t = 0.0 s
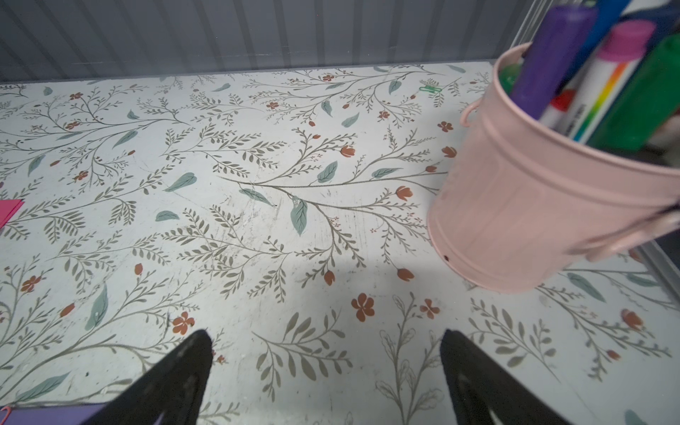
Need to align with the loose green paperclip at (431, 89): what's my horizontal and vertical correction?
Right 0.132 m; up 0.079 m.
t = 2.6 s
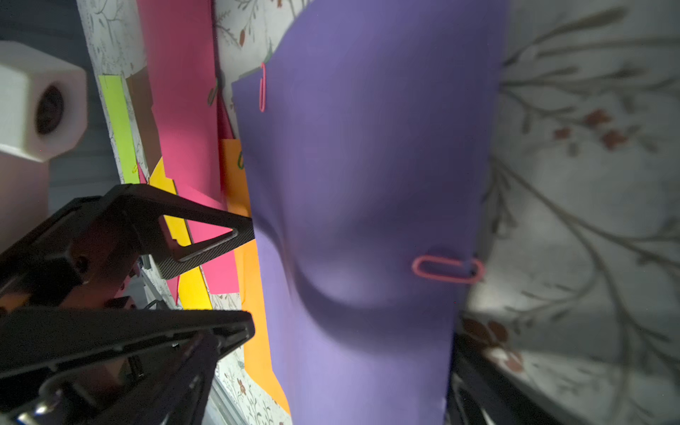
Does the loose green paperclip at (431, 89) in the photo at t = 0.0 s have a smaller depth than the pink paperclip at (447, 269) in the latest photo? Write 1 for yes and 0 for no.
0
